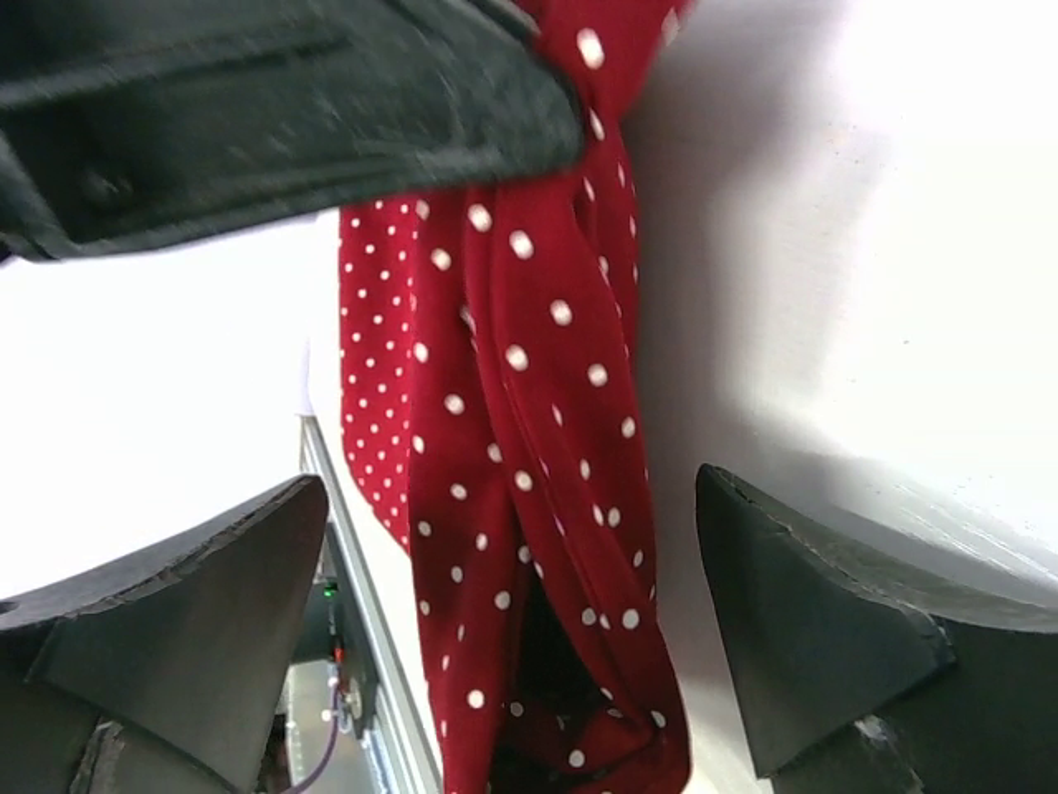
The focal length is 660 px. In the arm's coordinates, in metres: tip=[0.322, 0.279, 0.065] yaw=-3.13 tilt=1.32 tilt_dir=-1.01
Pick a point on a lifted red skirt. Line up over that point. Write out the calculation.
Lifted red skirt: pixel (529, 480)
Spot straight below the gripper: (509, 486)
Offset right in the image ≈ 0.026 m
Offset up in the image ≈ 0.003 m
Image right, in the arm's axes = (cos(yaw), sin(yaw)) = (cos(-3.13), sin(-3.13)) = (-1.000, -0.012)
Image up, in the arm's axes = (-sin(yaw), cos(yaw)) = (0.012, -1.000)
Move = offset right × image right + offset up × image up = 0.026 × (-1.000, -0.012) + 0.003 × (0.012, -1.000) = (-0.026, -0.003) m
New position = tip + move = (0.322, 0.279) + (-0.026, -0.003) = (0.296, 0.276) m
Length of the move = √((-0.026)² + (-0.003)²) = 0.026 m
Lined up to begin with (within 0.02 m)? 0.026 ≥ 0.02, so no
